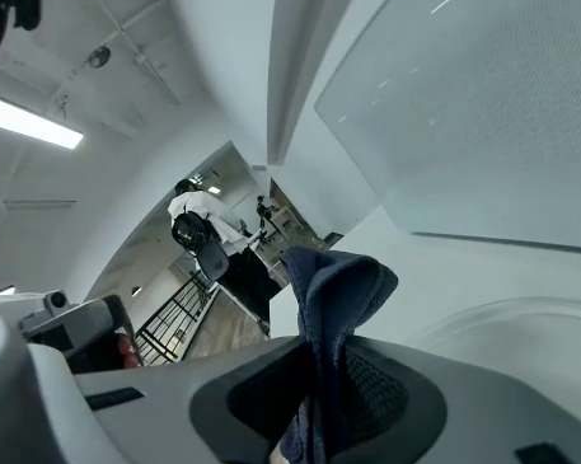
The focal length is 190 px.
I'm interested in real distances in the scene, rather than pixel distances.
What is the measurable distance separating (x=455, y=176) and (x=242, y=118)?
238.5 centimetres

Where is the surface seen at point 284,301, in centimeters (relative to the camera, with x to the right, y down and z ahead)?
(-1.8, 16.3, 43.6)

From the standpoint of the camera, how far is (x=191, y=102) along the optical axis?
8.822 feet

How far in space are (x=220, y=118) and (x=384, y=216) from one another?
10.697 feet

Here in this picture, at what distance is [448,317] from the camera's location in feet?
0.425

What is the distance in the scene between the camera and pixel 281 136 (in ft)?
6.367

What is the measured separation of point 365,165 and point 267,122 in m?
1.492

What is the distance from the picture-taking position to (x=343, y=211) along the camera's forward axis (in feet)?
6.481

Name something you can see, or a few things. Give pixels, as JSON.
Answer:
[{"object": "plate", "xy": [567, 351]}, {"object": "cloth", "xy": [332, 299]}]

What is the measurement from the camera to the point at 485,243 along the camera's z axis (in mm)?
155

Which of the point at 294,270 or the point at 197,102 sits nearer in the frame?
the point at 294,270

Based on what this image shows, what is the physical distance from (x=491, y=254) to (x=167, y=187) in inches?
139.77

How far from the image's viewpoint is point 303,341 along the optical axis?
0.267 ft

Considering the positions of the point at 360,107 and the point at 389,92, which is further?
the point at 360,107

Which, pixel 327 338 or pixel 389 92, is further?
pixel 389 92

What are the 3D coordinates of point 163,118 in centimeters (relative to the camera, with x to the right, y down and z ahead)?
(-209.5, -180.2, 266.5)

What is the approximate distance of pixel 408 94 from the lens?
0.419 feet

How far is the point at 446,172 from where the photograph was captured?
14.6 centimetres
